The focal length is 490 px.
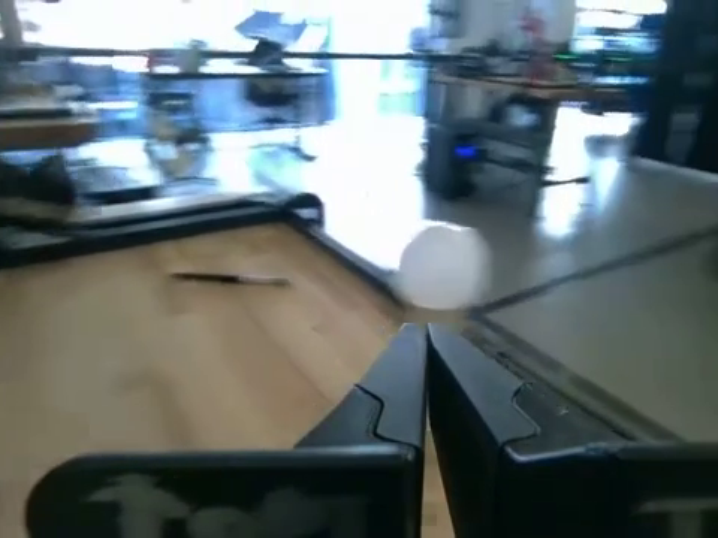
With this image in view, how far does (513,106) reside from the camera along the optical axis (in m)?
3.388

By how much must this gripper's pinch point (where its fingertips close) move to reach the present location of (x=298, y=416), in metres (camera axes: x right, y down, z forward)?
(-0.061, 0.091, 0.254)

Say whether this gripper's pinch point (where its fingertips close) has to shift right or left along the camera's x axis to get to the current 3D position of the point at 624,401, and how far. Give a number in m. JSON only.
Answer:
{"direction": "right", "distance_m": 0.899}

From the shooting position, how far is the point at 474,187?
3634 mm

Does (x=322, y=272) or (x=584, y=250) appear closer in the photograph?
(x=322, y=272)

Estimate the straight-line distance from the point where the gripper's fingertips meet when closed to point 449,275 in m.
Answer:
0.186

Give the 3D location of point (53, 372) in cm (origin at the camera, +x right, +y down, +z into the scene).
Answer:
(-24.8, 8.5, 40.8)

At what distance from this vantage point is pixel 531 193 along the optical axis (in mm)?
3330

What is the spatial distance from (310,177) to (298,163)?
42.4 cm

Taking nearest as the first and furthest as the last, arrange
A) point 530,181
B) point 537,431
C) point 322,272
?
1. point 537,431
2. point 322,272
3. point 530,181

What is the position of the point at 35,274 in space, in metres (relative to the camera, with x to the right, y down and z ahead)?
(-0.366, 0.006, 0.568)

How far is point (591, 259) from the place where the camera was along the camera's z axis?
8.768 feet

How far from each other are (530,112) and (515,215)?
732 millimetres

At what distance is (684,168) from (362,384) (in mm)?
5023

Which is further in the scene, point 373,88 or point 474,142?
point 373,88

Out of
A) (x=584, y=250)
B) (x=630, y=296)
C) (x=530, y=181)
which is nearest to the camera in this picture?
(x=630, y=296)

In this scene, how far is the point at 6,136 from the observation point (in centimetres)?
137.7

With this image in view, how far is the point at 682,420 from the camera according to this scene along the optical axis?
60.72 inches

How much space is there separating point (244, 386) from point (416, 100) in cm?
432.8

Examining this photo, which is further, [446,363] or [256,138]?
[256,138]

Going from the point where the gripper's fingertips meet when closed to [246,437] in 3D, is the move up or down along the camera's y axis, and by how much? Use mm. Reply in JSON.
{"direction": "down", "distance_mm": 100}

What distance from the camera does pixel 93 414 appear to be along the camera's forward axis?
0.363 m

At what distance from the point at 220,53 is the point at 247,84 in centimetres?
32.1

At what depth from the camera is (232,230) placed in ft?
2.283

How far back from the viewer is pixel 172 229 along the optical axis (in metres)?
0.667

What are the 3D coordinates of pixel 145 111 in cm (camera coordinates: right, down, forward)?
(-164.4, -122.3, 383.5)

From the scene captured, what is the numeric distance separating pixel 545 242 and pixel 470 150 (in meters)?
0.982
